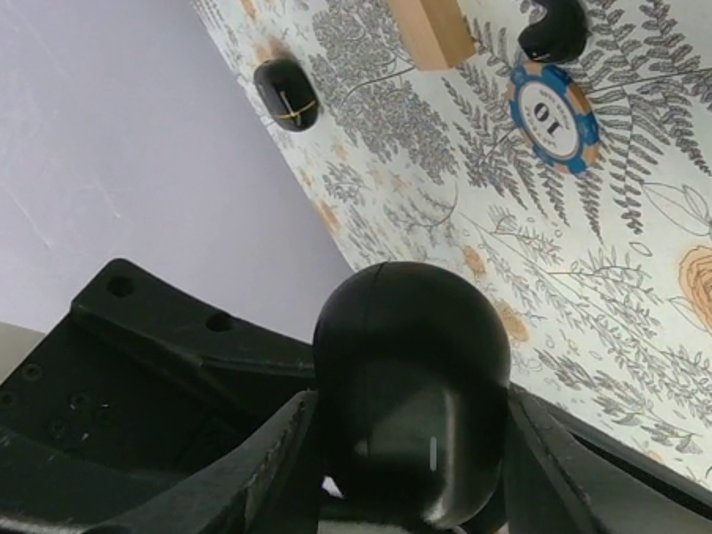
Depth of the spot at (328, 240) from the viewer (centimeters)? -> 74 centimeters
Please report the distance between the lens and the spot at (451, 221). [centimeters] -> 36 centimeters
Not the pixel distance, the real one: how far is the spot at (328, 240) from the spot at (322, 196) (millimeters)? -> 158 millimeters
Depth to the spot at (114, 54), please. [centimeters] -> 65 centimeters
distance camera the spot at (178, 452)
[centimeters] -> 20 centimeters
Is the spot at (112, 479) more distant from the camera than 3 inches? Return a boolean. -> true
